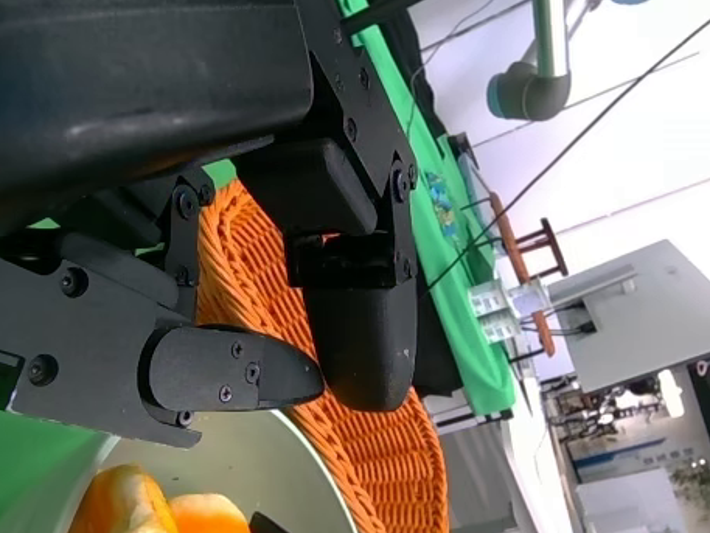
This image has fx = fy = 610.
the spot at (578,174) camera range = 1901mm
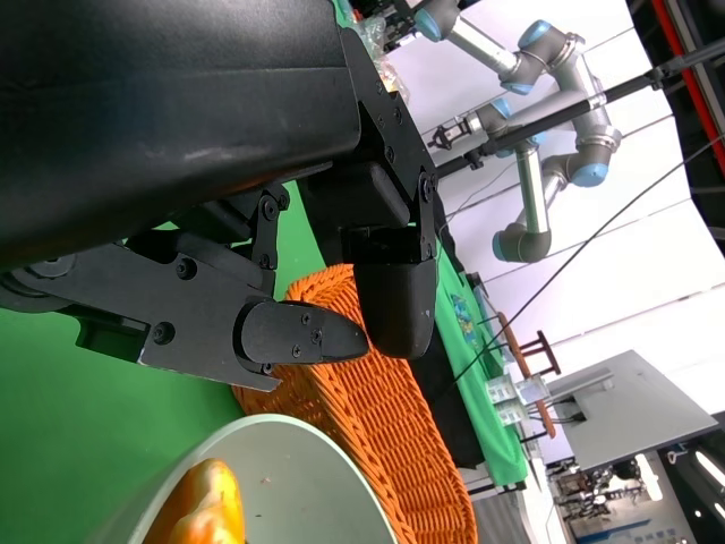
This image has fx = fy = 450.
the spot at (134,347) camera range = 95mm
